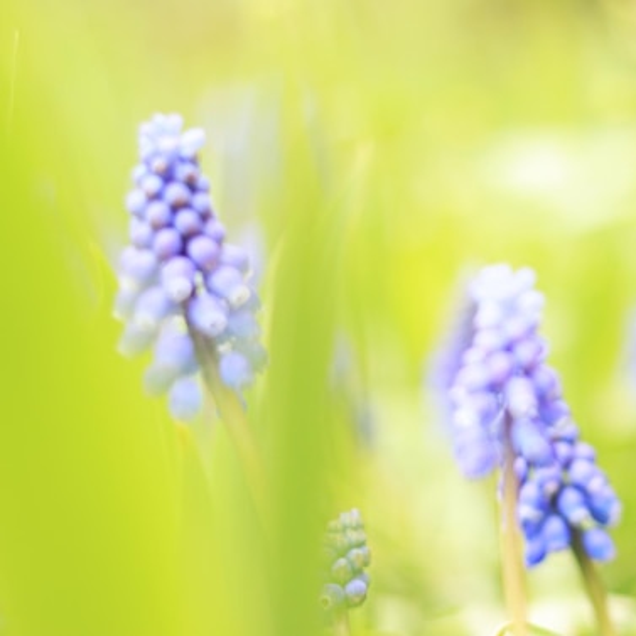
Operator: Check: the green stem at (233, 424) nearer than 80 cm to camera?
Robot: Yes
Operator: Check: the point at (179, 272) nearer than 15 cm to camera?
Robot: No
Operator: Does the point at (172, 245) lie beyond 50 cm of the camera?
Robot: No
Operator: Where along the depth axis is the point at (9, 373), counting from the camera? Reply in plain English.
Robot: About 21.8 cm from the camera.
